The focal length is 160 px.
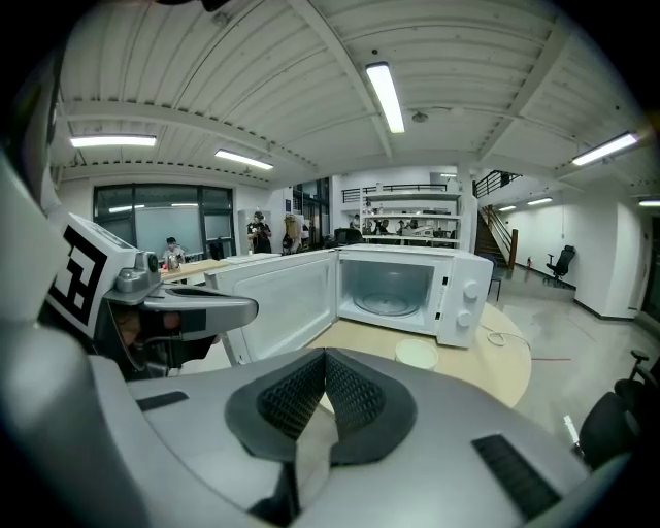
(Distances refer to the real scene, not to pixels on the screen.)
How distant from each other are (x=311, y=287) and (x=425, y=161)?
389.9 cm

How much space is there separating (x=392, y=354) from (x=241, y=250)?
4849 millimetres

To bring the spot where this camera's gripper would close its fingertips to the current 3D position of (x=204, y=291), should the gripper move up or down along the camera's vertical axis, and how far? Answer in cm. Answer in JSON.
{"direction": "up", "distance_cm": 3.1}

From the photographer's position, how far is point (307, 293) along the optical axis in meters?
0.423

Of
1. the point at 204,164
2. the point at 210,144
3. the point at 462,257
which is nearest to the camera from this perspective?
the point at 462,257

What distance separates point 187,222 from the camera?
3152 millimetres

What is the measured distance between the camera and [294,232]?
5.484 meters

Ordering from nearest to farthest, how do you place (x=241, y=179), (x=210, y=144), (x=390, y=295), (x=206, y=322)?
(x=206, y=322), (x=390, y=295), (x=210, y=144), (x=241, y=179)

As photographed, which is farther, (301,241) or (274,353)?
(301,241)

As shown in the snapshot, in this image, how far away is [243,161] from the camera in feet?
7.741

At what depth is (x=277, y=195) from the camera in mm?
5210

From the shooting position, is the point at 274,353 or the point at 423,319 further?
the point at 423,319

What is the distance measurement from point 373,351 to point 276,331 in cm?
26.2

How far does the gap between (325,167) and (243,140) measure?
227.2cm

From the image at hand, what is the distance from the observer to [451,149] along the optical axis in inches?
87.07

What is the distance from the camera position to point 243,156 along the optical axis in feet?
7.232

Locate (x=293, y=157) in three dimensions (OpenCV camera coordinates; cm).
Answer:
(-73.7, -257.4, 301.8)

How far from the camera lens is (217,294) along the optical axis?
154 millimetres

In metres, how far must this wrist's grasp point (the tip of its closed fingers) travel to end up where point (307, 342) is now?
0.357

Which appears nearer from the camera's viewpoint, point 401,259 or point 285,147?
point 401,259

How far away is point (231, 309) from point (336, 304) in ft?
1.415

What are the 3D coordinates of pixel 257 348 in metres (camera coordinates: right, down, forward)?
(-0.145, 0.162, 0.295)

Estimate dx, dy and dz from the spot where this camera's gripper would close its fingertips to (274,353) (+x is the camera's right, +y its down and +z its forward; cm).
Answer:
(-11.2, 13.7, 22.4)

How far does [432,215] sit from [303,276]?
3145 mm

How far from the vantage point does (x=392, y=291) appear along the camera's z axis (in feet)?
2.175

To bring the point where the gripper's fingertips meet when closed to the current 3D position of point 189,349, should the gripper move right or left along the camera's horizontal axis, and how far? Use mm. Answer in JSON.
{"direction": "left", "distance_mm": 141}

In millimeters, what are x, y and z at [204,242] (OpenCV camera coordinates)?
(-3318, -786, 3608)
